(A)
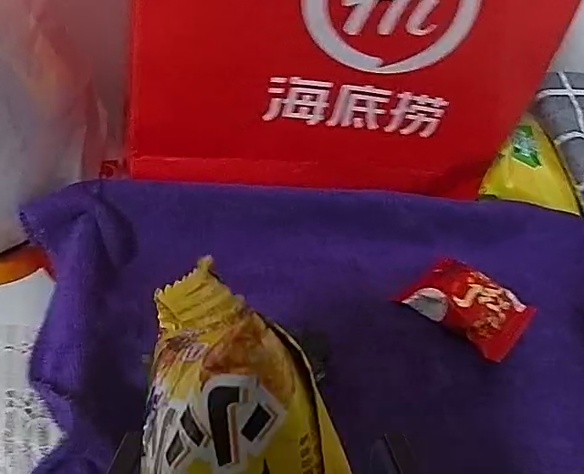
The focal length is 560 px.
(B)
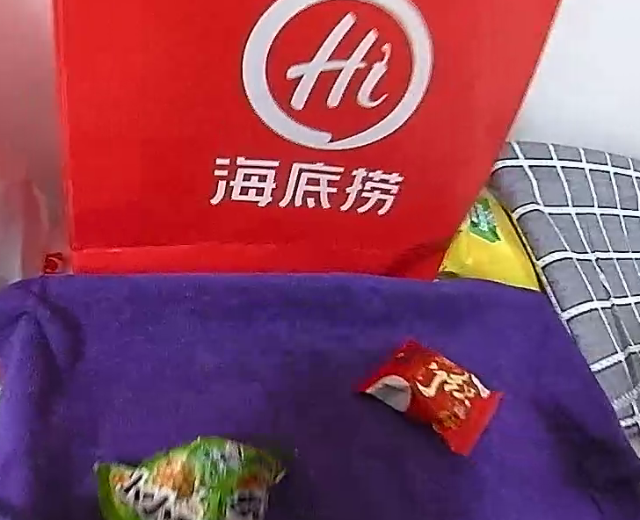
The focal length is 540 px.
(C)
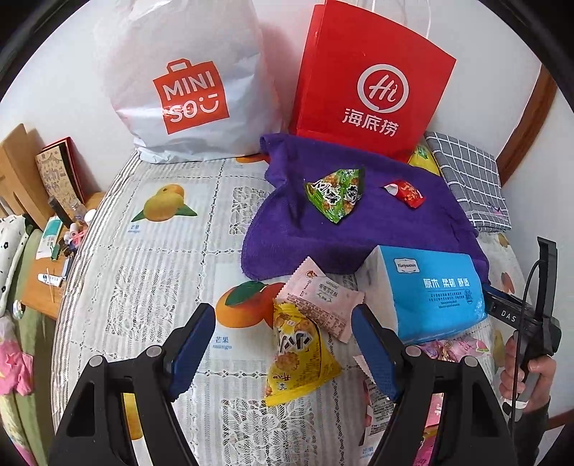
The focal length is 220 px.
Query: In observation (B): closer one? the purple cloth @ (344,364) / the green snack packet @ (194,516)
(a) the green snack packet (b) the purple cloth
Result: a
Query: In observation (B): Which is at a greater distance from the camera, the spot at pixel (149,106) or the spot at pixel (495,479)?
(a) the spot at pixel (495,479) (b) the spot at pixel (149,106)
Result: a
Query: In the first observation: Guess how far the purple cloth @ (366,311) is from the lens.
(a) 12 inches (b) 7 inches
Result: a
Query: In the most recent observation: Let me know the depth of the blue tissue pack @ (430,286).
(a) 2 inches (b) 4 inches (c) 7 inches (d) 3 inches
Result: c
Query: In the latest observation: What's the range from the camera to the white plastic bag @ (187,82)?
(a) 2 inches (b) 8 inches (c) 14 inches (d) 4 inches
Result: b
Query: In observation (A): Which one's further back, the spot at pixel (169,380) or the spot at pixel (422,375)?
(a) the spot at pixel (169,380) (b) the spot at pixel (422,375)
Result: b
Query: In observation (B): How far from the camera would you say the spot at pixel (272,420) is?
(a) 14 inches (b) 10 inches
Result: b
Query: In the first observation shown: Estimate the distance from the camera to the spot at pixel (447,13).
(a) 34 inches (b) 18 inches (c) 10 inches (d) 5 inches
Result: c
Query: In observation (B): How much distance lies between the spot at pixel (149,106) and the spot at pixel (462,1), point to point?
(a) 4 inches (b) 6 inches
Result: b
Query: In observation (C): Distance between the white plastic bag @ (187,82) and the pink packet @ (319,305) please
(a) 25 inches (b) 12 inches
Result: b
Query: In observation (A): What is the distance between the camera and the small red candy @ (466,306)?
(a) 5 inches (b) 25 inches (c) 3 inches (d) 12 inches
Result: d
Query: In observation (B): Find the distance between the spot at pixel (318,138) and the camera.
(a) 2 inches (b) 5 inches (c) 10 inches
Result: c
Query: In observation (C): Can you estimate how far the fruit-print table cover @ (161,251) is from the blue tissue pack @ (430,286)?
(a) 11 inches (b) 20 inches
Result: a
